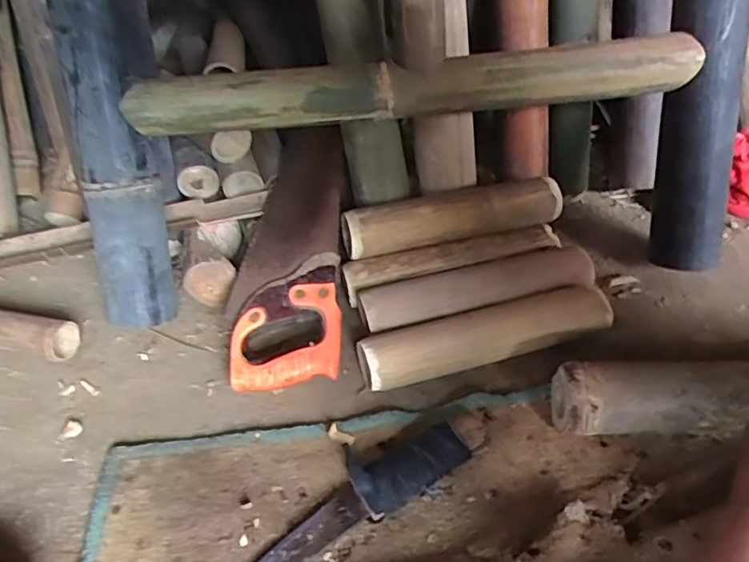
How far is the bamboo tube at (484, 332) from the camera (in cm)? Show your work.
Edges: (360, 368), (609, 306)
Real size: about 27.4 cm
Apparent size = sqrt((609 - 360)^2 + (368 - 306)^2) = 257 px
Focal length: about 580 px
Depth = focal length * real size / apparent size = 580 * 27.4 / 257 = 61.8 cm
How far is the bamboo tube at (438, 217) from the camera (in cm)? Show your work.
Edges: (342, 237), (561, 194)
Real size: about 26.8 cm
Apparent size = sqrt((561 - 342)^2 + (237 - 194)^2) = 223 px
Depth = focal length * real size / apparent size = 580 * 26.8 / 223 = 69.7 cm
